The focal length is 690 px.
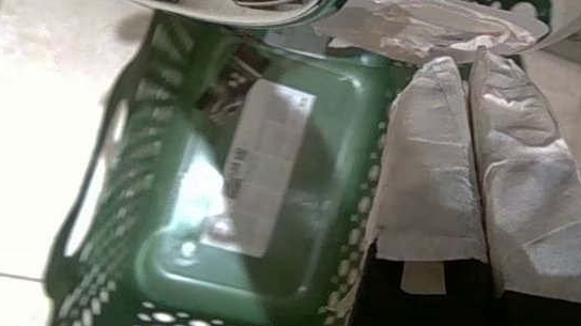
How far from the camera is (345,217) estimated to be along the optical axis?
754 mm

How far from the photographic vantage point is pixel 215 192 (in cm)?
75.8

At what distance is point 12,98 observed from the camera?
0.760 m

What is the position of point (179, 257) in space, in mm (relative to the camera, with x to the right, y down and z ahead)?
(-111, 95, 750)

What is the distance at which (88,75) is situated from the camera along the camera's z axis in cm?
76.6

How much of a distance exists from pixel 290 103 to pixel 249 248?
0.162 meters

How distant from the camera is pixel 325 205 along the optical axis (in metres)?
0.764

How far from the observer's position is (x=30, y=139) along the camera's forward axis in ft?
2.512

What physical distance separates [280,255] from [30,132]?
28.8cm

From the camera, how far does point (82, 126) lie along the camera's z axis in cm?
77.0

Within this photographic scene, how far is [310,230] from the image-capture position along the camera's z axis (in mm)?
764

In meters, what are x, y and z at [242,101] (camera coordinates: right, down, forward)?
(-0.049, -0.067, 0.752)

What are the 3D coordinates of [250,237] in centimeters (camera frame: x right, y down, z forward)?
(-3.9, 7.9, 76.6)

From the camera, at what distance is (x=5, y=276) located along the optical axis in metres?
0.777

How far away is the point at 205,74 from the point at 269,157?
0.111m
